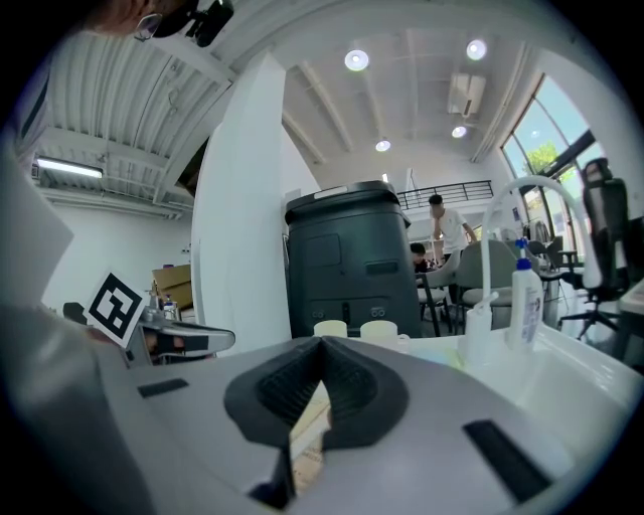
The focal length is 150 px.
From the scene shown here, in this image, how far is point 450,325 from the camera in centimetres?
120.8

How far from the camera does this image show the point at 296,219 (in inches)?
26.08

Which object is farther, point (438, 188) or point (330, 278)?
point (438, 188)

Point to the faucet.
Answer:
[486,256]

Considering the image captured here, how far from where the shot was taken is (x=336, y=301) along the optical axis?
0.565 m

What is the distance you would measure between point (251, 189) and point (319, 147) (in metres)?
6.000

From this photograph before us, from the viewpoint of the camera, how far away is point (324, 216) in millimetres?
606

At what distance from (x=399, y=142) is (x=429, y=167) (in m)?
1.408

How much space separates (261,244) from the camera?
49.8 cm

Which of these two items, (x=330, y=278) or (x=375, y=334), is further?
(x=330, y=278)

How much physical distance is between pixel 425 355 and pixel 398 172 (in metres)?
6.338

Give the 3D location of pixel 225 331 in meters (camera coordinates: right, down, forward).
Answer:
(-0.141, 0.104, 0.186)

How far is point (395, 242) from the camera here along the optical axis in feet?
1.752

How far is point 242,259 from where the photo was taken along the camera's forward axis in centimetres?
42.1

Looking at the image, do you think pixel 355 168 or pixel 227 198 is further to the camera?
pixel 355 168

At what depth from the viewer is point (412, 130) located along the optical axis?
3.766 m

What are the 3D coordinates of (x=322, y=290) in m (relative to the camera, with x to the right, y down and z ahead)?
(-0.003, 0.121, 0.587)

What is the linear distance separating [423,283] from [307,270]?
0.895 metres
